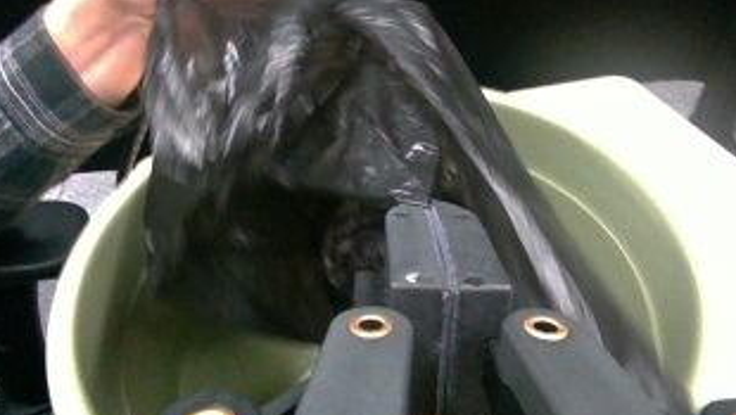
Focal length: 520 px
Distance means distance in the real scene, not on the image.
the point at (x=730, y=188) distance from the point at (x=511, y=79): 102.0 centimetres
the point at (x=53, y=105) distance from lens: 33.0 centimetres
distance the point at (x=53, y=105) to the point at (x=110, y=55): 5.6 centimetres
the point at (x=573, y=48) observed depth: 140.6 centimetres
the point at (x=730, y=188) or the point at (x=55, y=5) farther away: the point at (x=730, y=188)
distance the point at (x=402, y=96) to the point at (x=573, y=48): 143.8 centimetres
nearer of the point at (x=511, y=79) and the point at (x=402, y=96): the point at (x=402, y=96)
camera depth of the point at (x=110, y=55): 31.1 centimetres
